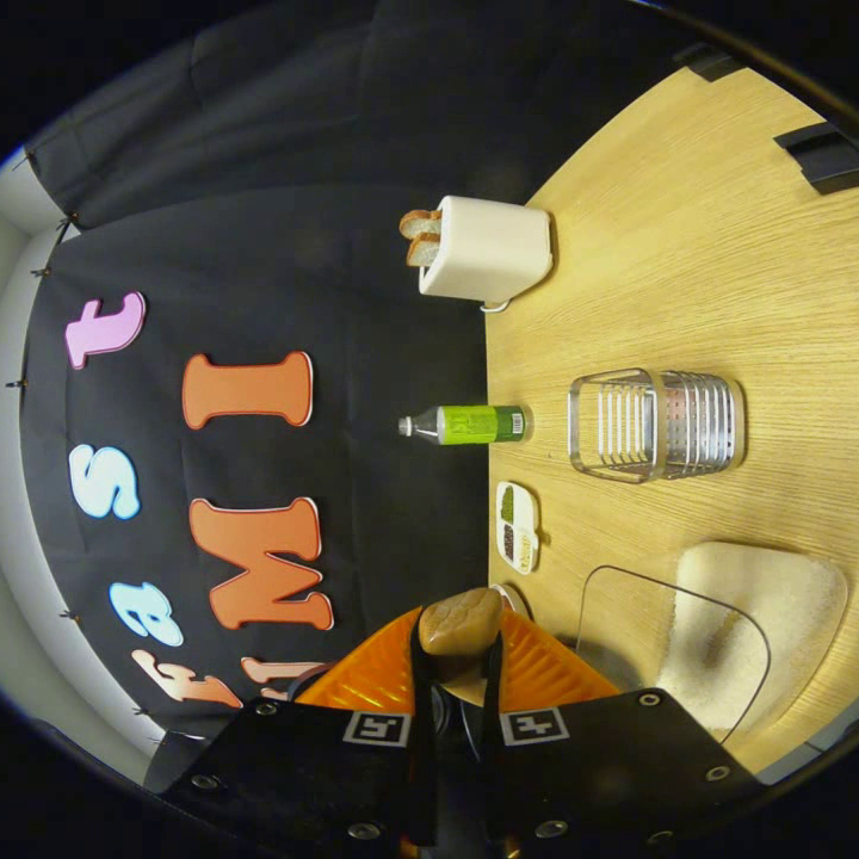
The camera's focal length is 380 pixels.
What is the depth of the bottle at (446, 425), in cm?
57.9
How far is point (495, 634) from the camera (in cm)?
10.9
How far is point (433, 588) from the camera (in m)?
0.838
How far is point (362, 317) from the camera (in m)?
0.761
